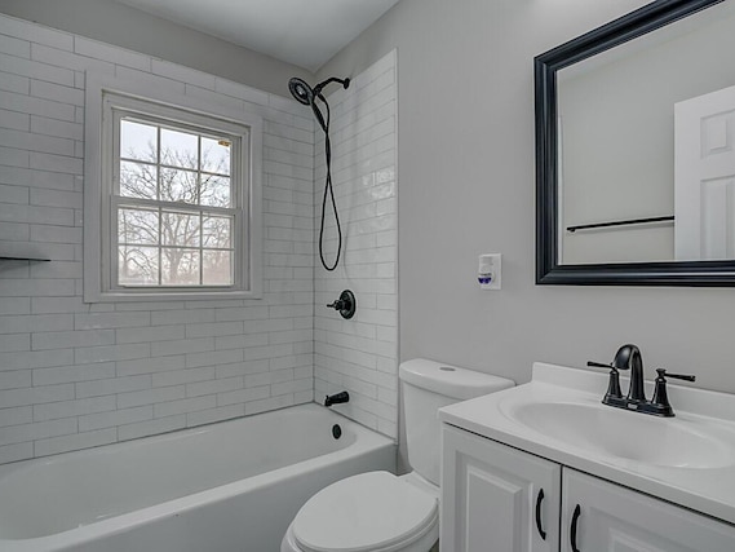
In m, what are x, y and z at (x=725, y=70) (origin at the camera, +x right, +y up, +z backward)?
(0.92, 0.53, -1.09)

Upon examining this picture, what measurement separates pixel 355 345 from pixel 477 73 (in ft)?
4.92

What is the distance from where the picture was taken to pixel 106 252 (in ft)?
6.88

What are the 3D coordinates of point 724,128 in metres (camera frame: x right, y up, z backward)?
(0.91, 0.37, -1.09)

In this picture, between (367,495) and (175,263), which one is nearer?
(367,495)

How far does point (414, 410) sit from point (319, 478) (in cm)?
53

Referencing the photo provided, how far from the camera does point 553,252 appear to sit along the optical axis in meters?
1.44

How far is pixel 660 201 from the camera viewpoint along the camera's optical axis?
1.21 m

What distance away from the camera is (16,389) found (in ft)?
6.10

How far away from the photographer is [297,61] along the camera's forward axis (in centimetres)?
267

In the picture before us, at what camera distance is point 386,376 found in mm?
2190

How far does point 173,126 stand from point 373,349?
1.68 m

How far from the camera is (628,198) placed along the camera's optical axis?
1.28m

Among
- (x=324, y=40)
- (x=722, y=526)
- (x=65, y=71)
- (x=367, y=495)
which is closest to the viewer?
(x=722, y=526)

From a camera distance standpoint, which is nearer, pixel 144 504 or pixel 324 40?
pixel 144 504

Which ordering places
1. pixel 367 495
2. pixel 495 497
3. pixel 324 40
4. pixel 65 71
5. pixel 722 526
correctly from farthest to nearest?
pixel 324 40 → pixel 65 71 → pixel 367 495 → pixel 495 497 → pixel 722 526

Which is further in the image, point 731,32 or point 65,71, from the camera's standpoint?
point 65,71

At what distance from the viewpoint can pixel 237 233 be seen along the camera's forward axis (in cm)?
254

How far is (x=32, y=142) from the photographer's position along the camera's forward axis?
189 cm

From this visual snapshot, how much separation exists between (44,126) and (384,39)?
171cm

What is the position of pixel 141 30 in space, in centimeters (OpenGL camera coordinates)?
(-118, 128, -216)

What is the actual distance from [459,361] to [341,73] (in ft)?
6.01

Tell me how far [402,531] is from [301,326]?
160 centimetres
